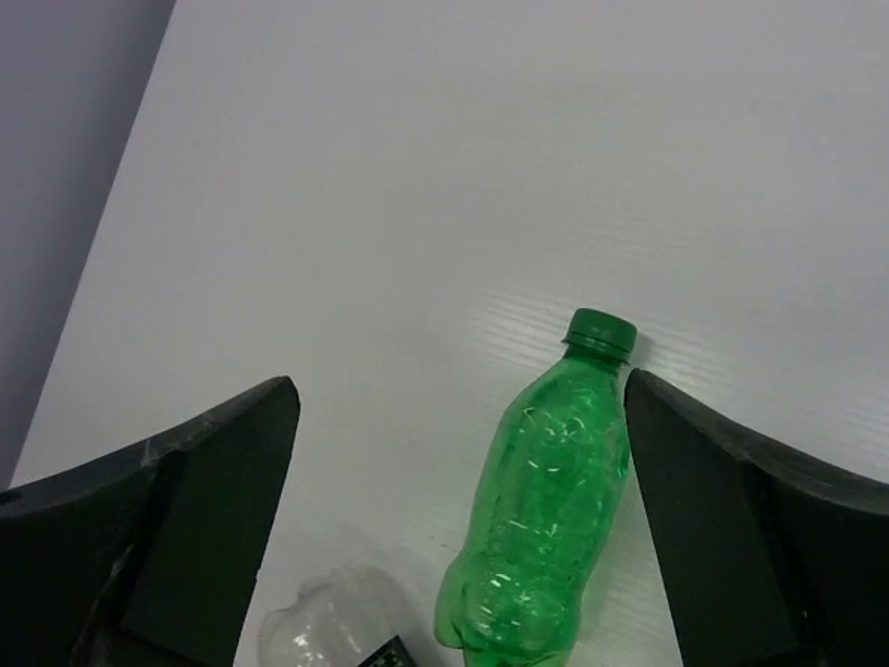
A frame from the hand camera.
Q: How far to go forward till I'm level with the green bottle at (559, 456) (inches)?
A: 1.3 inches
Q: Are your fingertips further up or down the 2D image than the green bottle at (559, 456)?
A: up
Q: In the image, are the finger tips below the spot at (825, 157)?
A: yes
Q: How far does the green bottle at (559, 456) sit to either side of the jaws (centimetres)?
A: 3.8 centimetres to the right
